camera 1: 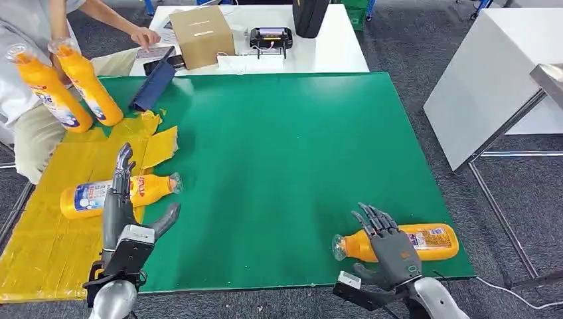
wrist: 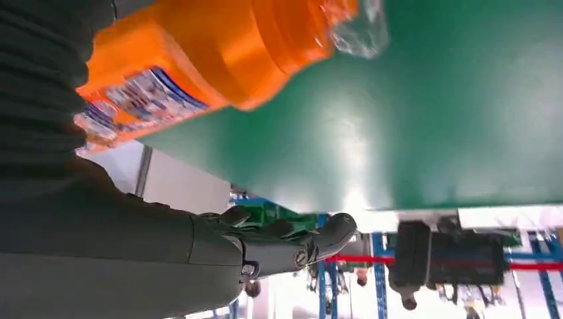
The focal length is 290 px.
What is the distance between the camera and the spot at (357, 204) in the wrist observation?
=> 0.724 metres
